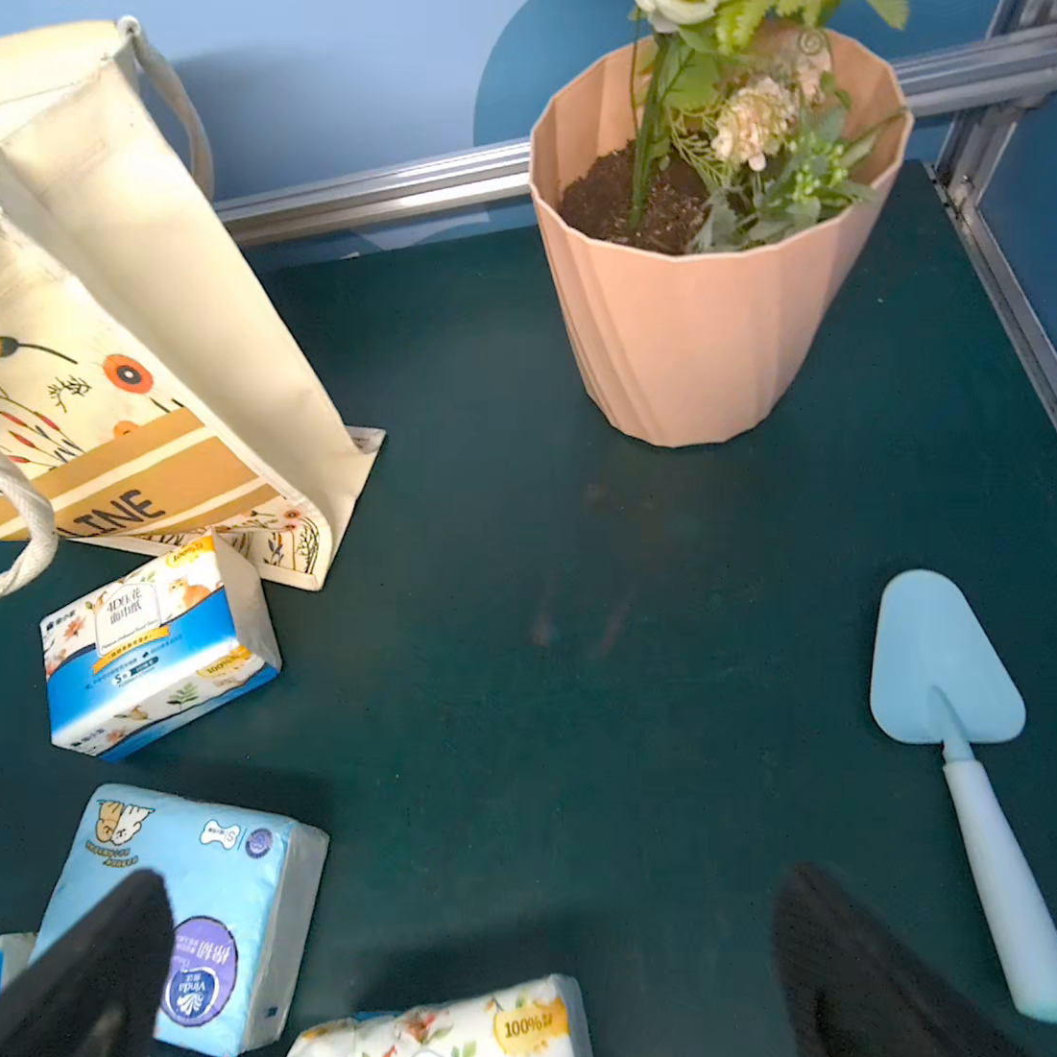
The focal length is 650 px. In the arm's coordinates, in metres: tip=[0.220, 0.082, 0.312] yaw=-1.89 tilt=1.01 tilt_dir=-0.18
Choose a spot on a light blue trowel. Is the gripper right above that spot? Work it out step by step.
Light blue trowel: at (964, 760)
Spot straight below the gripper: (581, 943)
Error right in the image ≈ 0.207 m
Error up in the image ≈ 0.079 m
Image right, in the arm's axes = (cos(yaw), sin(yaw)) = (cos(-1.89), sin(-1.89)) = (-0.314, -0.949)
Image up, in the arm's axes = (-sin(yaw), cos(yaw)) = (0.949, -0.314)
Move = error right * image right + error up * image up = 0.207 * (-0.314, -0.949) + 0.079 * (0.949, -0.314) = (0.010, -0.221) m
Target = tip + move = (0.220, 0.082) + (0.010, -0.221) = (0.230, -0.139) m
Length of the move = sqrt(0.010^2 + (-0.221)^2) = 0.221 m
Lined up (within 0.02 m)? 0.221 >= 0.02, so no
